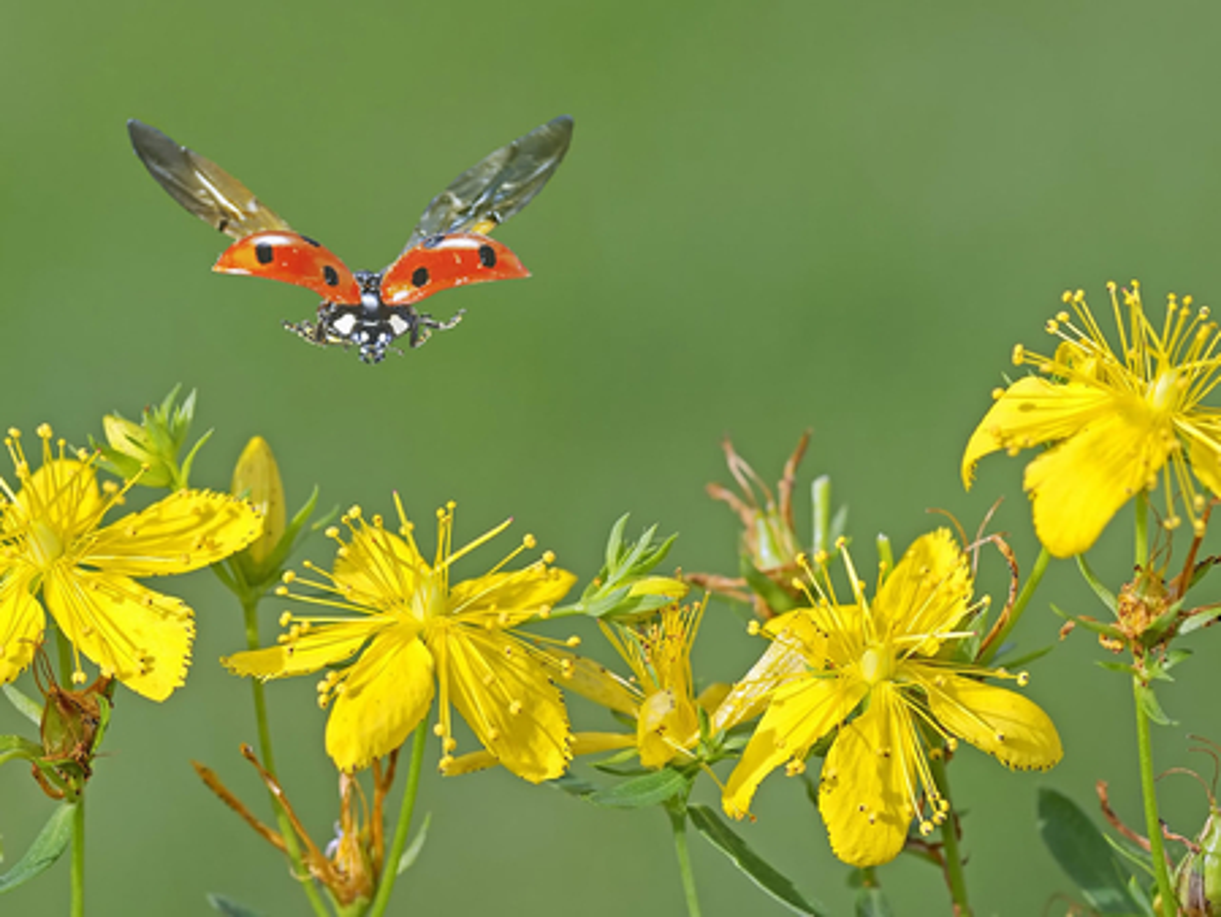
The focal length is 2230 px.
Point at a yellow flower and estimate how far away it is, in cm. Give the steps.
Pixel: (427, 649)
Opposite edges: (283, 592), (557, 690)
Size in the image = √((557 − 283)² + (690 − 592)²) = 291 px
Physical size ≈ 1.6 cm
Distance from the camera = focal length × physical size ÷ size in the image = 2230 × 1.6 ÷ 291 = 12.3 cm
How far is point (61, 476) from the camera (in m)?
0.131
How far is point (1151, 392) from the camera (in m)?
0.122
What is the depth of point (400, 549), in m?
0.126
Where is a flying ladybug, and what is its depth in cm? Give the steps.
Pixel: (405, 278)
Opposite edges: (161, 185), (519, 261)
Size in the image = √((519 − 161)² + (261 − 185)²) = 366 px
Physical size ≈ 1.8 cm
Distance from the camera = focal length × physical size ÷ size in the image = 2230 × 1.8 ÷ 366 = 11.0 cm
